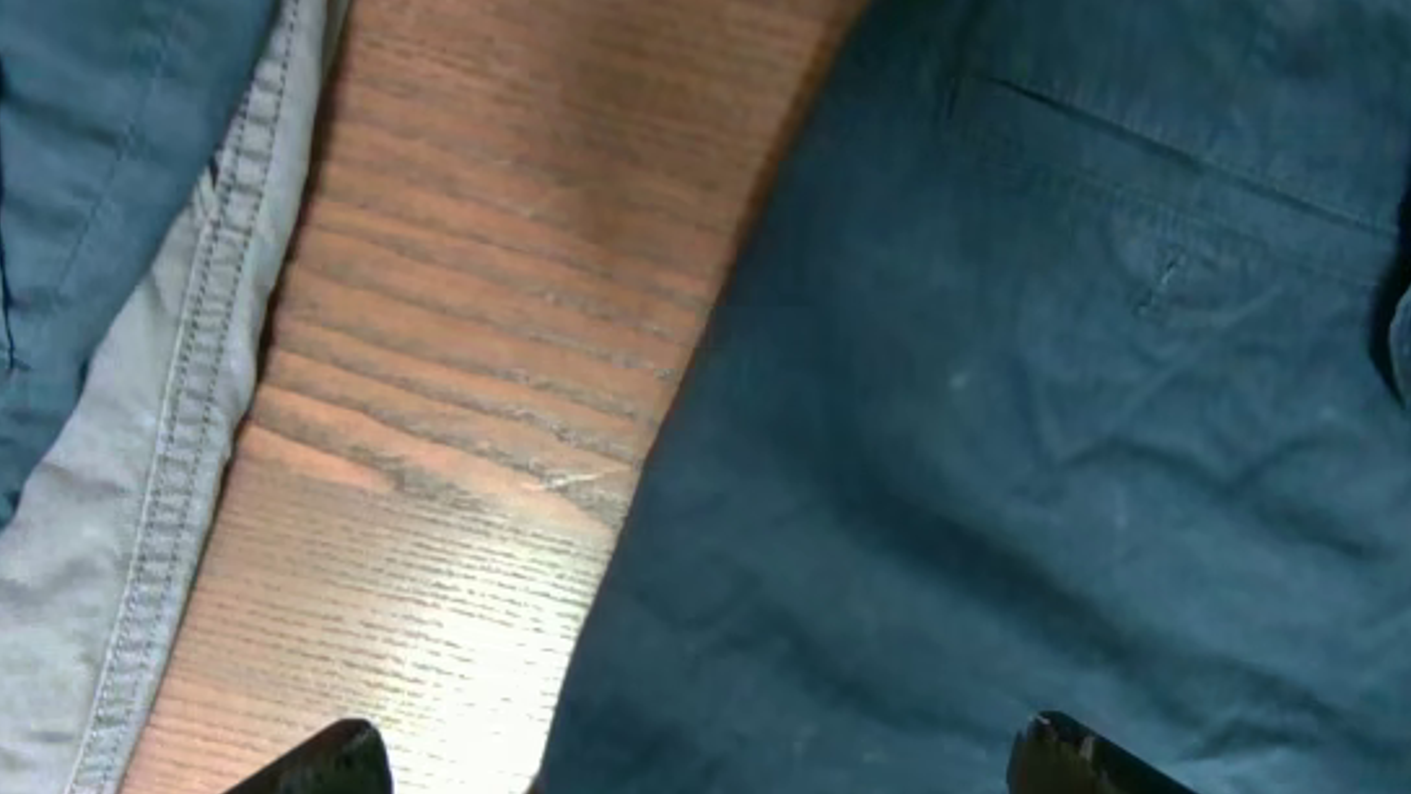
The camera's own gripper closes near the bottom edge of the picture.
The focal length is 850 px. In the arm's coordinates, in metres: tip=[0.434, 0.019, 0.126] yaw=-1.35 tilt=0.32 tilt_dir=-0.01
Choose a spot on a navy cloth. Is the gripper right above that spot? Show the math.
Navy cloth: at (1090, 457)
Going straight down, the gripper lands at: (662, 516)
Gap right in the picture ≈ 0.118 m
Gap up in the picture ≈ 0.015 m
Picture right, in the arm's axes = (cos(yaw), sin(yaw)) = (cos(-1.35), sin(-1.35)) = (0.219, -0.976)
Picture up, in the arm's axes = (-sin(yaw), cos(yaw)) = (0.976, 0.219)
Move = gap right · picture right + gap up · picture up = 0.118 · (0.219, -0.976) + 0.015 · (0.976, 0.219) = (0.040, -0.112) m
Goal = tip + move = (0.434, 0.019) + (0.040, -0.112) = (0.474, -0.093) m
Distance to move = √(0.040² + (-0.112)²) = 0.119 m
Lined up (within 0.02 m)? 0.119 ≥ 0.02, so no
